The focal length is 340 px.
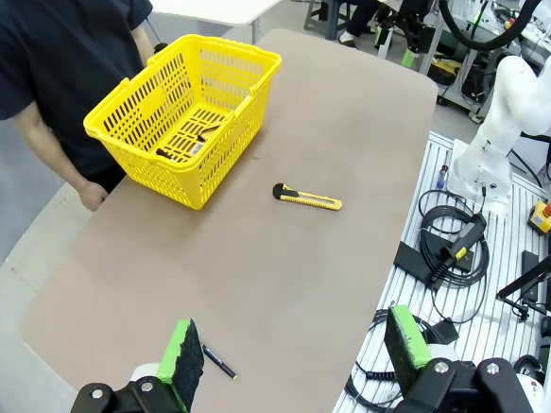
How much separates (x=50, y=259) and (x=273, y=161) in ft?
4.716

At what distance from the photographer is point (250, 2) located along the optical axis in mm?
1243

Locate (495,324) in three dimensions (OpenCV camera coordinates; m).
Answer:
(0.557, 0.294, 0.702)

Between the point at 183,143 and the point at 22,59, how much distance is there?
433 mm

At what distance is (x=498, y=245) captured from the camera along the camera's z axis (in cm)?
82.5

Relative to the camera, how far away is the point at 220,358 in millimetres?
529

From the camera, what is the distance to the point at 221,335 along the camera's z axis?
0.550 m

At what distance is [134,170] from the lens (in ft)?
2.095

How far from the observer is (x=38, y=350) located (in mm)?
502

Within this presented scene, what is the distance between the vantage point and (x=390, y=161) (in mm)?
777

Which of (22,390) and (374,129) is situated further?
(22,390)

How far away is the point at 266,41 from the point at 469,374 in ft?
3.682

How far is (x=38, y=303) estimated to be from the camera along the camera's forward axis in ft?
1.808

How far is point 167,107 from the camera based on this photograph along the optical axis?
2.436 feet

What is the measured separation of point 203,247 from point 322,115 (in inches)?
17.72

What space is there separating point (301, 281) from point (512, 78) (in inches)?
26.38

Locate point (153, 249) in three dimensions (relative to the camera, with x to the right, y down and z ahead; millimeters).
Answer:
(-236, 82, 631)

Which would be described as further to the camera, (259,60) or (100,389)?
(259,60)

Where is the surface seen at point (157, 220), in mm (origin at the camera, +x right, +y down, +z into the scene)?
(-238, 28, 664)

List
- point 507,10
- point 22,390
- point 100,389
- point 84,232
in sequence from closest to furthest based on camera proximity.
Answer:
point 100,389
point 84,232
point 22,390
point 507,10

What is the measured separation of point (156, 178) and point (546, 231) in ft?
3.546

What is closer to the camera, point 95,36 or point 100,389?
point 100,389

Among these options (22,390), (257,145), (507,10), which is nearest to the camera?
(257,145)
